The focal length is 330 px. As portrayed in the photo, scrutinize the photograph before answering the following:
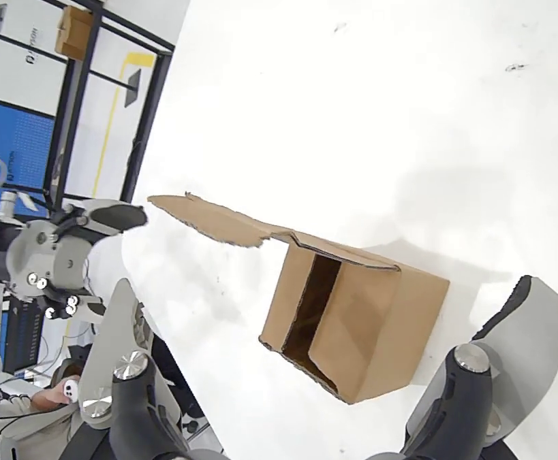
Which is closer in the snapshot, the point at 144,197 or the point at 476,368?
the point at 476,368

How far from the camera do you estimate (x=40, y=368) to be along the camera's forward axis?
2.819m

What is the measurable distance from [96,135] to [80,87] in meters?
2.230

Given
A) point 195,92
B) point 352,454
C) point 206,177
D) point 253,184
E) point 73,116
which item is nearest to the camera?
point 352,454

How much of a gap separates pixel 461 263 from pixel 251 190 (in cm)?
25.6

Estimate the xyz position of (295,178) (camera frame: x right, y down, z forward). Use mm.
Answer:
(14, -53, 339)

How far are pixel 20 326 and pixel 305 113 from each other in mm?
3315

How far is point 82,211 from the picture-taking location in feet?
1.042

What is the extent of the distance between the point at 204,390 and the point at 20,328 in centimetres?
310.6

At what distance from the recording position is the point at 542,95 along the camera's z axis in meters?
0.180

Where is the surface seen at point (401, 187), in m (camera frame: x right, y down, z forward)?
(0.092, -0.034, 0.247)

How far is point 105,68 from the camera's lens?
2.930 m

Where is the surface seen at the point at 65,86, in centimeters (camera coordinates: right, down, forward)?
(-81.0, -54.6, 133.0)

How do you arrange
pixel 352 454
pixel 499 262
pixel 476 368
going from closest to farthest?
pixel 476 368
pixel 499 262
pixel 352 454

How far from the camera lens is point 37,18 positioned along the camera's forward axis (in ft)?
11.115

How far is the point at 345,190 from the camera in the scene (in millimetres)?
289

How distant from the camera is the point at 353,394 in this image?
0.166m

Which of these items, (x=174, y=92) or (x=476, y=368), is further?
(x=174, y=92)

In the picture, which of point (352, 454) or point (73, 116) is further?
point (73, 116)

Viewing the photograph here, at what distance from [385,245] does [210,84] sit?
0.384 m

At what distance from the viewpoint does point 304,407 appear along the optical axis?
29.1 centimetres

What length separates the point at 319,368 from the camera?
0.625ft

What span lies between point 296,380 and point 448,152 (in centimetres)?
24.0
